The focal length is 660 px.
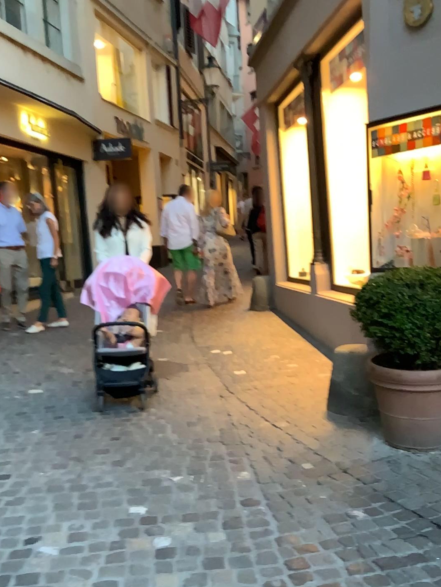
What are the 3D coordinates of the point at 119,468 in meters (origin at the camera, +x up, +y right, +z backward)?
(-0.97, -0.56, -3.64)

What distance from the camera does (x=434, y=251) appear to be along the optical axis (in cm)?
417

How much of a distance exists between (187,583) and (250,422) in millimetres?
2020

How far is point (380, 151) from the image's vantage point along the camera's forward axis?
4381 millimetres

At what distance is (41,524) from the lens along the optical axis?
2958mm

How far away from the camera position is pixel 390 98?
14.0ft

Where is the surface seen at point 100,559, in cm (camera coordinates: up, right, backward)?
(-106, -48, -262)

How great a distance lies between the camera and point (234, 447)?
12.9ft

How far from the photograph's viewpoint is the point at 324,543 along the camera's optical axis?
8.77ft

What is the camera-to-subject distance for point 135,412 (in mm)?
4700

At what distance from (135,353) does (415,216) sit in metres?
2.19

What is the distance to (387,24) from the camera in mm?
4256

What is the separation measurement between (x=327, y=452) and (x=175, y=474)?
885mm

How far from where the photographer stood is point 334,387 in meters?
4.58

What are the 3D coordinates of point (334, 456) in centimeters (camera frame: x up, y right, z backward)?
(-92, 64, -367)
